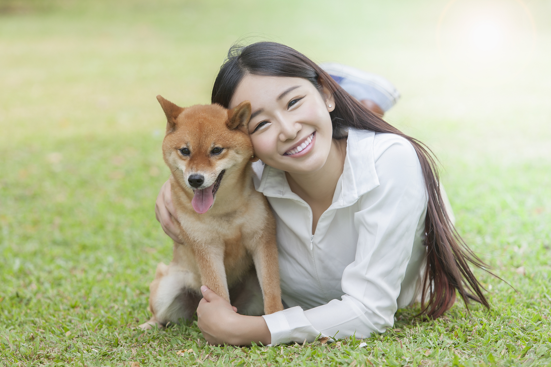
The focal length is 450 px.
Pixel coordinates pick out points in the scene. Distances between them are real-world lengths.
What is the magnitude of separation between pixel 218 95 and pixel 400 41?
15.3 m

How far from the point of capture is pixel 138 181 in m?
7.02

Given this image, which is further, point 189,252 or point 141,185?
point 141,185

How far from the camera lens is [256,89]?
273 cm

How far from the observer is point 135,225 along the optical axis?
5.71 metres

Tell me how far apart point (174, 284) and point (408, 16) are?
18936 mm

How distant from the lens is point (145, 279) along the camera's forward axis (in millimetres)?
4445

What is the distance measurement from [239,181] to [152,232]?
291 cm

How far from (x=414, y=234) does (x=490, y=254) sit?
207 centimetres

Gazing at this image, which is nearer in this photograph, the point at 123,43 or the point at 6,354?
the point at 6,354

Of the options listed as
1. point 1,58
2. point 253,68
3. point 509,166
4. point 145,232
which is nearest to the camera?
point 253,68

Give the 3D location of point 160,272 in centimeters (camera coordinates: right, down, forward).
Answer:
(-90, 69, 349)

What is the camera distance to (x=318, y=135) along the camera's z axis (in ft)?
8.86

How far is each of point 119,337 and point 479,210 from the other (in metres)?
4.33

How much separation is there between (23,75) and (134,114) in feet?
16.8

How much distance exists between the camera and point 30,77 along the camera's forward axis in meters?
13.0

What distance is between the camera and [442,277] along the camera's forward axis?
299 centimetres

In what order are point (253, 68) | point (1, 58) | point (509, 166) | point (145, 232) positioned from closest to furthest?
point (253, 68)
point (145, 232)
point (509, 166)
point (1, 58)

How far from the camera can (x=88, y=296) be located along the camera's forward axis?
13.4ft

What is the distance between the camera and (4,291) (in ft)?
13.6

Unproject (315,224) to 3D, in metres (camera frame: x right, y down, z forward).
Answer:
(0.27, 0.28, 3.09)

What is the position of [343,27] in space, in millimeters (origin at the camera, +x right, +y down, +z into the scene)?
(2767, -6387, 18250)

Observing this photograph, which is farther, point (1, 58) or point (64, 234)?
point (1, 58)
